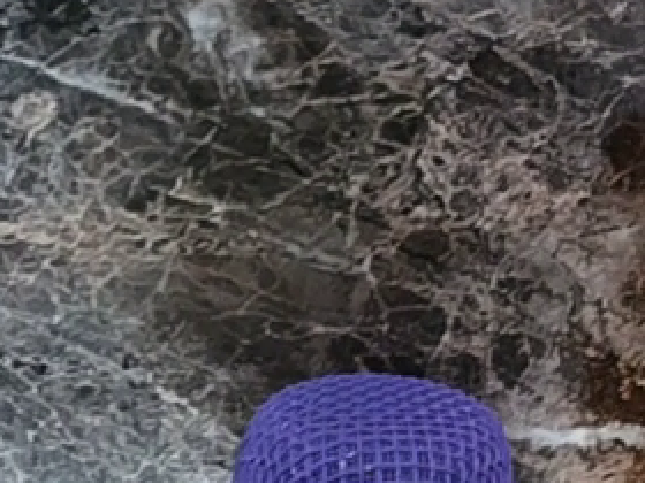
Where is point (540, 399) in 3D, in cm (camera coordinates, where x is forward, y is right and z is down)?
(14.3, 4.1, 3.0)

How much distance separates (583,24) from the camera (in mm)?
136

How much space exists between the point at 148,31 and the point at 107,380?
0.064 meters

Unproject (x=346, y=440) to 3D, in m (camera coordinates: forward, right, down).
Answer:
(0.104, 0.003, 0.027)

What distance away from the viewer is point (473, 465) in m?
0.104

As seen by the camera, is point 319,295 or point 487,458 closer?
point 487,458

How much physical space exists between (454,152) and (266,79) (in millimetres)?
36

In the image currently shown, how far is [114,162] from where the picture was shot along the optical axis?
5.34 inches

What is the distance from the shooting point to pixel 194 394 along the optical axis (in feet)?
0.460

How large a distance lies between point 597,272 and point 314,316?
0.173 ft

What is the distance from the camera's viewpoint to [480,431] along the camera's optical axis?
108 mm

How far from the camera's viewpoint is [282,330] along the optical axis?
0.140m

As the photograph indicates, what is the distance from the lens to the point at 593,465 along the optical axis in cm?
14.5

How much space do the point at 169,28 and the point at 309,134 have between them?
0.031 meters

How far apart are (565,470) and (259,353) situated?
0.208 feet

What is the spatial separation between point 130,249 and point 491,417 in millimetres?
68

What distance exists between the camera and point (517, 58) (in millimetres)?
136

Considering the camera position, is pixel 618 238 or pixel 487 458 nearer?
pixel 487 458

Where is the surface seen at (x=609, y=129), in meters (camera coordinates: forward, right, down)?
(0.138, 0.053, -0.020)

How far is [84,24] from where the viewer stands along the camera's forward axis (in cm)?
13.3
